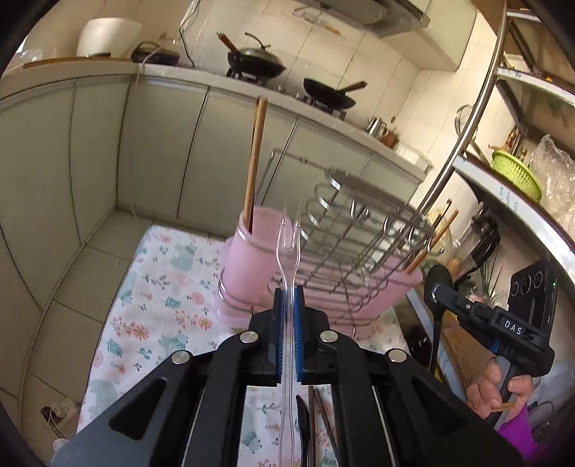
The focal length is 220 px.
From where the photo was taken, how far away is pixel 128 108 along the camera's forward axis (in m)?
0.645

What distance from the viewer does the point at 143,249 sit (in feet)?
1.023

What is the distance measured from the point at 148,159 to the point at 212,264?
0.787 metres

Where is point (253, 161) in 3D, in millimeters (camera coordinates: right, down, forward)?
(-32, -71, 198)

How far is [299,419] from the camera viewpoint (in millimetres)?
206

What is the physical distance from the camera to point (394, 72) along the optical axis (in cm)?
110.8

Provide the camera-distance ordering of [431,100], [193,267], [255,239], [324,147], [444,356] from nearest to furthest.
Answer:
[255,239], [193,267], [444,356], [324,147], [431,100]

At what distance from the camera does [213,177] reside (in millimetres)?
928

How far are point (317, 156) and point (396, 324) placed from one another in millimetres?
759

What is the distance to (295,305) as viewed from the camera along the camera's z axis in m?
0.105

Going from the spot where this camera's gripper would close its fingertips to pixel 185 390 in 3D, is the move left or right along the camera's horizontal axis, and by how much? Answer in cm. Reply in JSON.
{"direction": "left", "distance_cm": 3.3}

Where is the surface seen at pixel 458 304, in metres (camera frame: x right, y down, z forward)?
(0.162, 0.064, 0.158)

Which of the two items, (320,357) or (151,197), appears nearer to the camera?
(320,357)

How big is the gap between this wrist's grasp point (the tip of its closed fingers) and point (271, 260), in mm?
91

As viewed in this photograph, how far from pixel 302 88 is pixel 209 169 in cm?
82.6

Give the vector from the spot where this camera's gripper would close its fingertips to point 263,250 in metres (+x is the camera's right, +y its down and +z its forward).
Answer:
(-0.023, -0.022, 0.076)

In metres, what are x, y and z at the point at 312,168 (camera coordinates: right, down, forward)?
(0.111, -0.307, 0.962)

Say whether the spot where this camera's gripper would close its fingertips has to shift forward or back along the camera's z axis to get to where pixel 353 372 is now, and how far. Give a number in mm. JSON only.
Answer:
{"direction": "back", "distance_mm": 71}

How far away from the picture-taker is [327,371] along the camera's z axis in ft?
0.219

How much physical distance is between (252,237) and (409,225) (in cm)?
15.3

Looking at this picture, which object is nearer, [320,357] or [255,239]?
[320,357]

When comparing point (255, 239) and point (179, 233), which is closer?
point (255, 239)

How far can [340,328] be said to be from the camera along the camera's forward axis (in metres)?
0.322

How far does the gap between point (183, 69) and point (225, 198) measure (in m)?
0.624

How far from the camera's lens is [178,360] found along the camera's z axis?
0.208 ft

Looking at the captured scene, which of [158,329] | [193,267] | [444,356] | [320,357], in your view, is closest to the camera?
[320,357]

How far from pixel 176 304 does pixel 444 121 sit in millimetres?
1441
